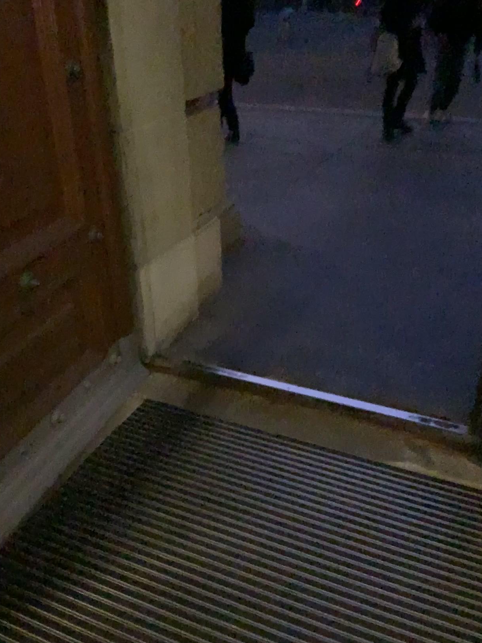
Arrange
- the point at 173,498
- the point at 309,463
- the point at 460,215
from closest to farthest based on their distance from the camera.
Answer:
the point at 173,498 < the point at 309,463 < the point at 460,215

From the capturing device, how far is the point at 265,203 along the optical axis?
15.8 feet

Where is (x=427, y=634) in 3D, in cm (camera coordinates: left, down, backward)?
(-48, 81, -160)

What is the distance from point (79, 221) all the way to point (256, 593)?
1.27 m

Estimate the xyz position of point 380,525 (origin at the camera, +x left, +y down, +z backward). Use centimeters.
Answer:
(-43, 63, -194)

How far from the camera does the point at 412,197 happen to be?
487 centimetres

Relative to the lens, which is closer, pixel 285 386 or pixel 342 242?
pixel 285 386

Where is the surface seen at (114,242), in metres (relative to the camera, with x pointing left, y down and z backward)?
(0.47, -0.29, -2.34)

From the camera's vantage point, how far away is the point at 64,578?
5.85 ft

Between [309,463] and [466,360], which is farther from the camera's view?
[466,360]

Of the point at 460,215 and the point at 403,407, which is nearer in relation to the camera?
the point at 403,407

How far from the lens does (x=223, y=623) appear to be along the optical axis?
5.41 feet

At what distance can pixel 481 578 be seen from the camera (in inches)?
69.1

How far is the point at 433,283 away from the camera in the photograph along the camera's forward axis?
3.48 m

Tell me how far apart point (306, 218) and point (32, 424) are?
117 inches

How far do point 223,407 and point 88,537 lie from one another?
0.77 m

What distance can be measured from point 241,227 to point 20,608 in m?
3.07

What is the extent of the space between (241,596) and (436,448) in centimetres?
91

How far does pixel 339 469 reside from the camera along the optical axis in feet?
7.14

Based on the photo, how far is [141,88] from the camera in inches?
90.4

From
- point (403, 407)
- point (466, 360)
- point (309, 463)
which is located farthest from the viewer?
point (466, 360)

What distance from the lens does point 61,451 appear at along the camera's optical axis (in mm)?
2140

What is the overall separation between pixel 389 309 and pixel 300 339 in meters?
0.57
